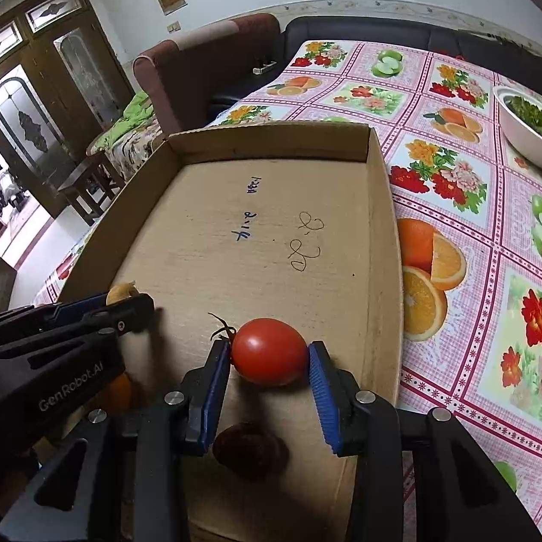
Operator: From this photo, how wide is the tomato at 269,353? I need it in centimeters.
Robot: about 3.3cm
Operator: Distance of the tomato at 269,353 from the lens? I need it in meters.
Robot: about 0.106m
